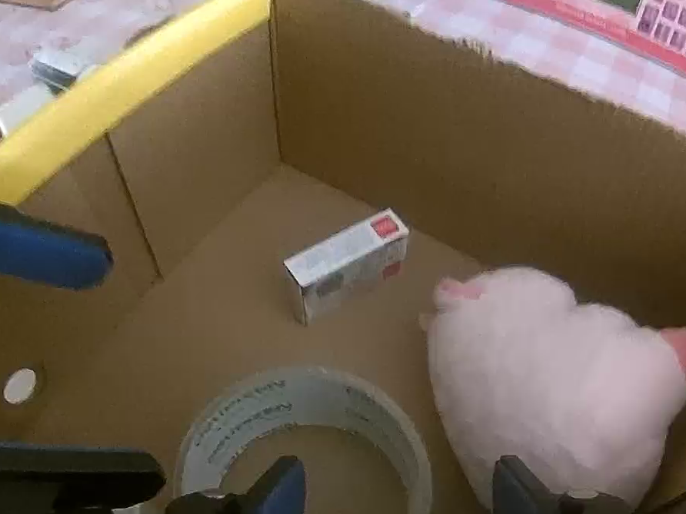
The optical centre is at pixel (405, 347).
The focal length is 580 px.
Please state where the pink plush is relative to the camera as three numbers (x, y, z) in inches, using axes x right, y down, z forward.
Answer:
(2.0, 0.5, 7.0)
